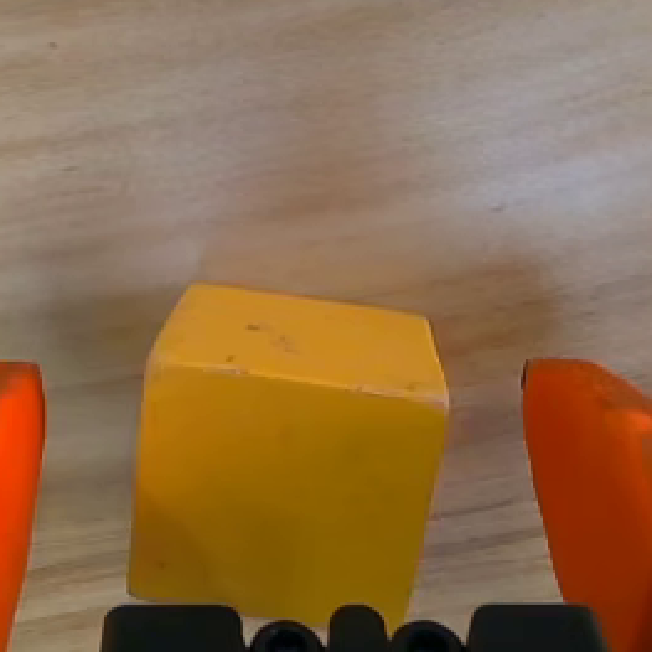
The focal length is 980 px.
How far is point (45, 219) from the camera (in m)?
0.163
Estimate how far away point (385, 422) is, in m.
0.120
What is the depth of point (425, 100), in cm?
15.1
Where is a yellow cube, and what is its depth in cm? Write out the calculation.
Location: (291, 412)
Edge pixels: (139, 436), (434, 479)
Size in pixels = √((434 - 139)² + (479 - 436)²) = 298 px
True size ≈ 3.7 cm
Depth = focal length × true size / size in pixels = 980 × 3.7 / 298 = 12.2 cm
